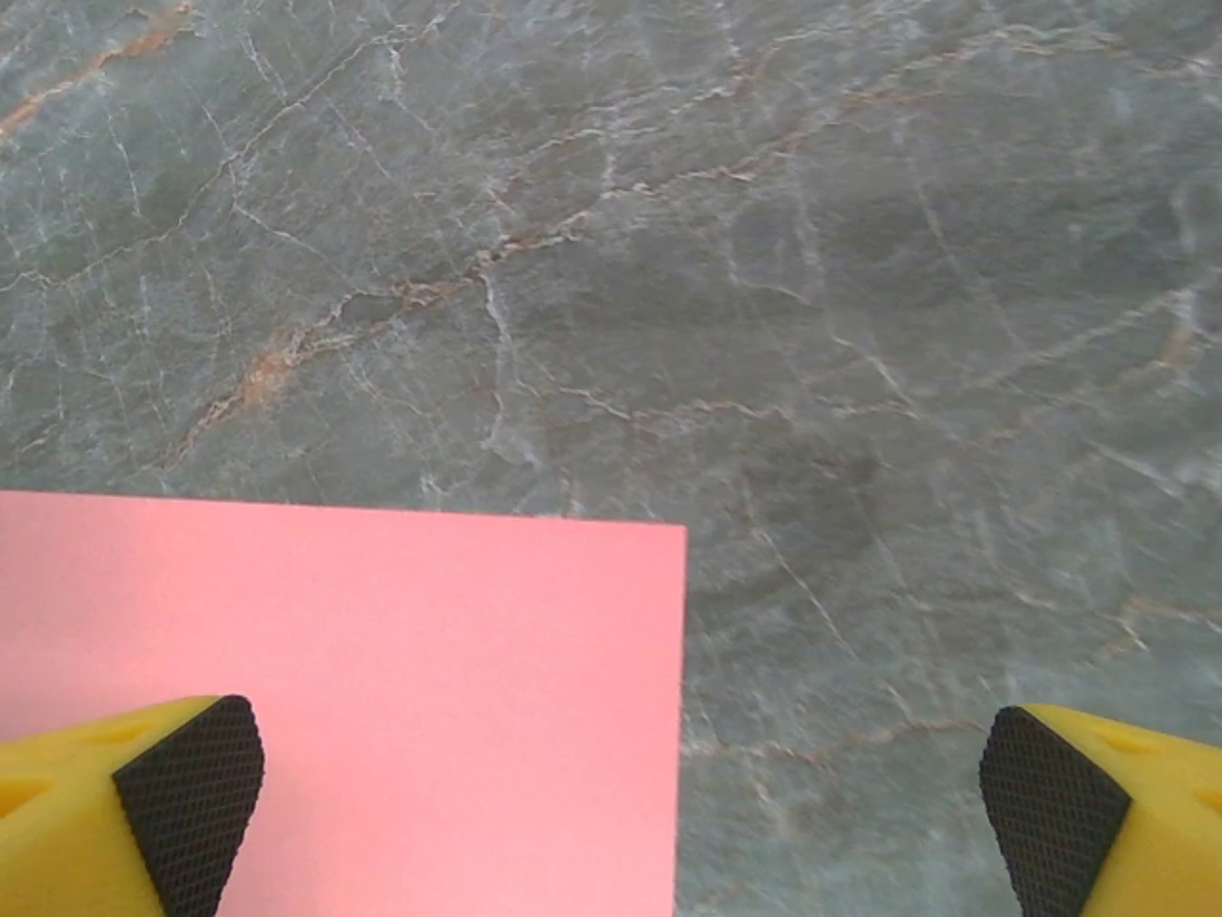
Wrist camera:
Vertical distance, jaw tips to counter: 6.3 cm.
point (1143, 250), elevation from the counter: 0.0 cm.
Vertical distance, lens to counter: 15.6 cm.
